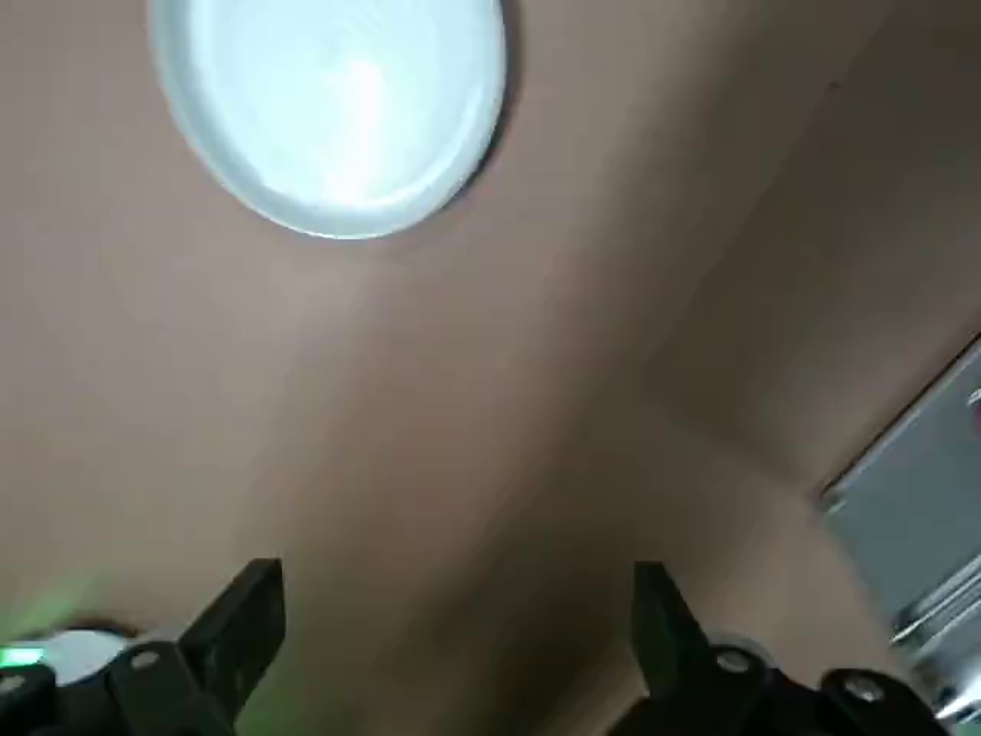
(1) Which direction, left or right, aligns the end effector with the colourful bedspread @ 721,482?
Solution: I can't answer that: there isn't a colourful bedspread in the photo.
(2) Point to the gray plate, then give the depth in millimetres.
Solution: 331,109, 326 mm
